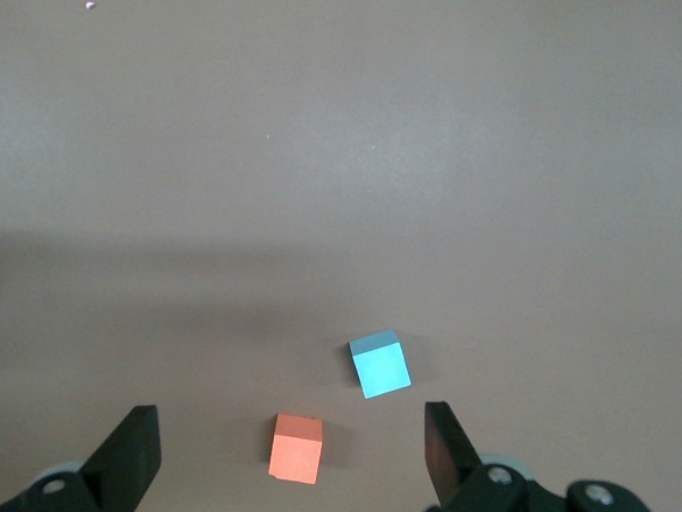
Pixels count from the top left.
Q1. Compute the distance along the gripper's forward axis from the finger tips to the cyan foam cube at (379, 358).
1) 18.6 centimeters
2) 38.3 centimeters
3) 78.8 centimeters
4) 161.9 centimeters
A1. 2

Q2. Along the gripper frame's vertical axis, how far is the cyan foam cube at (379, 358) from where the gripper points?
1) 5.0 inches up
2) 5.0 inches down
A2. 2

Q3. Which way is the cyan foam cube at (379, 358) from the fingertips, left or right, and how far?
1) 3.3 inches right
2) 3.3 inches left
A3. 1

